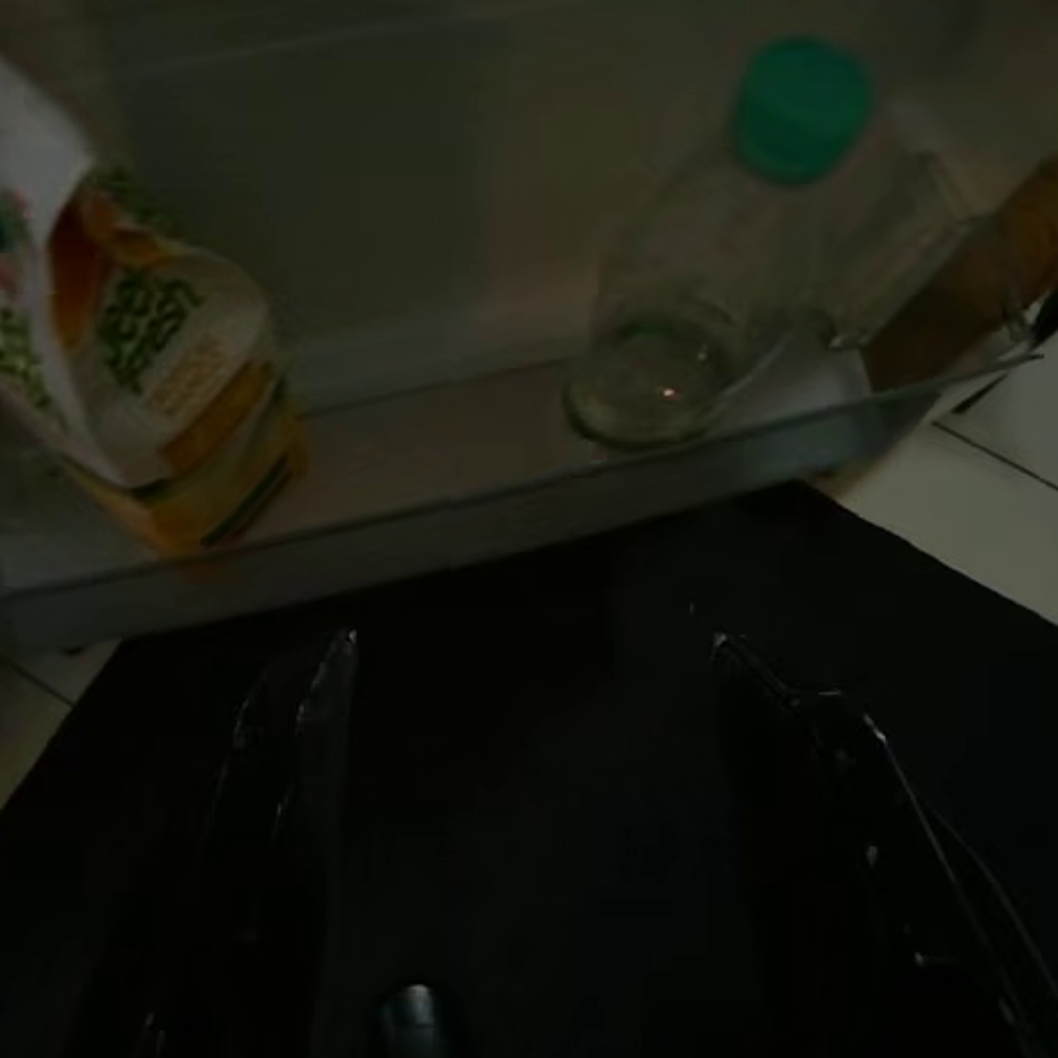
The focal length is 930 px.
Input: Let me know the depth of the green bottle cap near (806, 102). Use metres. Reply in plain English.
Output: Depth: 0.208 meters.
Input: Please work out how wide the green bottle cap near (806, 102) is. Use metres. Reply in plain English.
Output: Something like 0.028 meters.
